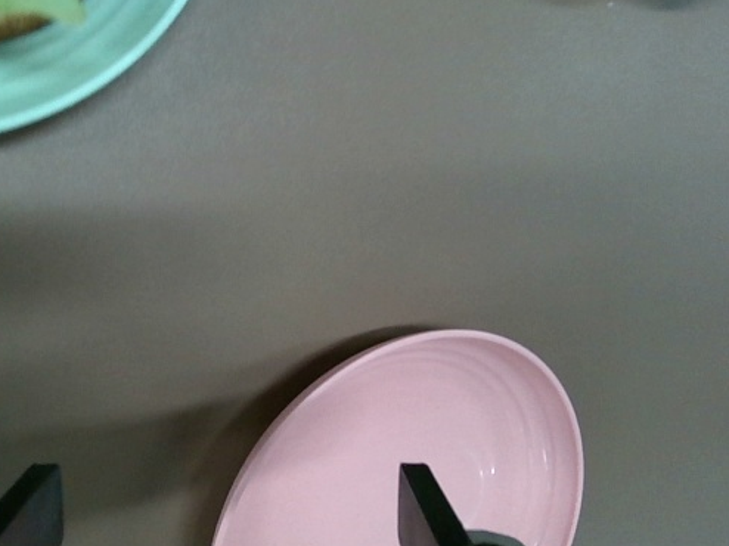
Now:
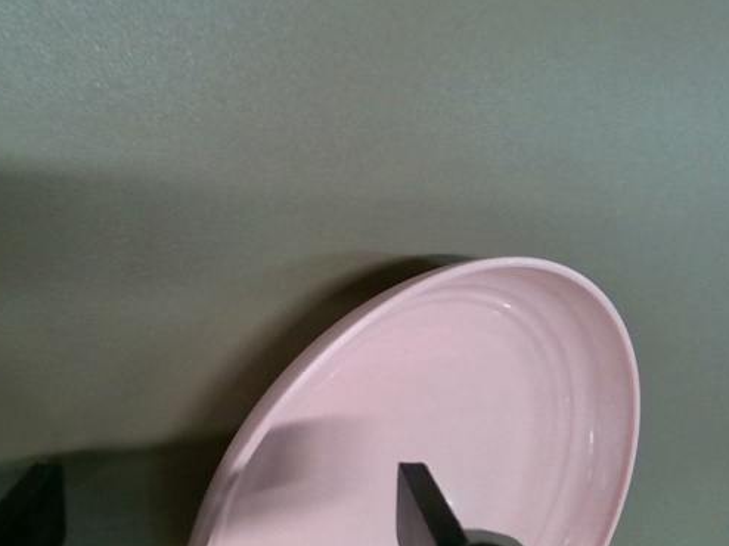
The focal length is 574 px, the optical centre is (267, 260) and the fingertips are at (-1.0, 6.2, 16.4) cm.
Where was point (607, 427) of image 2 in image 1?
[558, 457]
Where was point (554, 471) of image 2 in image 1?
[520, 484]
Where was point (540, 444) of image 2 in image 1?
[505, 464]
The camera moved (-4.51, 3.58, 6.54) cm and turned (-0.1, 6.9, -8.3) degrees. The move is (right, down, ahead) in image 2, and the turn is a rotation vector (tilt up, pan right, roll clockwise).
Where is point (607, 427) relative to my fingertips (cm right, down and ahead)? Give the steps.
Match in image 1: (558, 457)
Lens distortion: small
Corrected for the turn = (558, 457) rotated by (0.1, -6.9, 8.3) degrees = (447, 480)
Disparity in x = 447 − 607 = -160 px
Pixels from centre = 447 − 267 = 180 px
Depth = (focal length × move right − pixels from centre × move ahead) / disparity = (574 × (-4.51) − 180 × 6.54) / (-160) = (-2588.74 − 1177.2) / (-160) = -3765.94 / (-160) = 23.5 cm
Right of the camera = (x − centre x) × depth / focal length = (607 − 267) × 23.5 / 574 = 13.9 cm
Down from the camera = (y − centre y) × depth / focal length = (427 − 260) × 23.5 / 574 = 6.8 cm
From the fingertips = (right, down, depth) − fingertips = (13.9, 6.8, 23.5) − (-1.0, 6.2, 16.4) = (14.9, 0.6, 7.1) cm
Would the fingertips close on that exact spot? no
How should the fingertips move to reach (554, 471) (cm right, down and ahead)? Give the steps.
Match in image 1: (520, 484)
Lens distortion: small
Corrected for the turn = (520, 484) rotated by (0.1, -6.9, 8.3) degrees = (409, 502)
Disparity in x = 409 − 554 = -145 px
Pixels from centre = 409 − 267 = 142 px
Depth = (focal length × move right − pixels from centre × move ahead) / disparity = (574 × (-4.51) − 142 × 6.54) / (-145) = (-2588.74 − 928.68) / (-145) = -3517.42 / (-145) = 24.3 cm
Right of the camera ≈ 12.3 cm
Down from the camera ≈ 9.0 cm
From the fingertips = (right, down, depth) − fingertips = (12.3, 9.0, 24.3) − (-1.0, 6.2, 16.4) = (13.3, 2.8, 7.9) cm
Would the fingertips close on that exact spot? no
